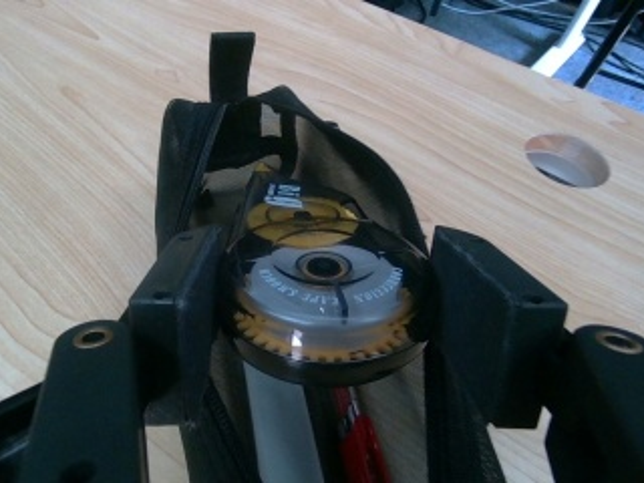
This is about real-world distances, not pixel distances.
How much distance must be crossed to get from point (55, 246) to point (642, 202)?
31.9 centimetres

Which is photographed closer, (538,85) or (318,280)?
(318,280)

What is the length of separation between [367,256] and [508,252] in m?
0.161

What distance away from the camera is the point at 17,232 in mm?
202

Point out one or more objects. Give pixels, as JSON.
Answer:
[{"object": "round clear correction tape dispenser", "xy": [323, 306]}, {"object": "pencil case", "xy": [188, 159]}]

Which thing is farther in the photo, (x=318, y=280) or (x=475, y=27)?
(x=475, y=27)

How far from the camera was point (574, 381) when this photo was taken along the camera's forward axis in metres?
0.067

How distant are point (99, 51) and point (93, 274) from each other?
19.6 cm

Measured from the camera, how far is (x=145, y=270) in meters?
0.199

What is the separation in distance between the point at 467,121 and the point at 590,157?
76mm

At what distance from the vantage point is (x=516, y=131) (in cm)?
29.4

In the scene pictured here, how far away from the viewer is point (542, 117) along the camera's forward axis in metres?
0.307

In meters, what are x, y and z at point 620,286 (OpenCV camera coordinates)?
(0.145, 0.022, 0.226)

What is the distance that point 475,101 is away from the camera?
310mm

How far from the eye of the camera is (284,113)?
0.195 metres

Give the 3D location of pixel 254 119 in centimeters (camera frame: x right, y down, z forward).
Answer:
(-3.2, -5.6, 20.0)

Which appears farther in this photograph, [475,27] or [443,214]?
[475,27]

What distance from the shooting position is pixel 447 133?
286mm
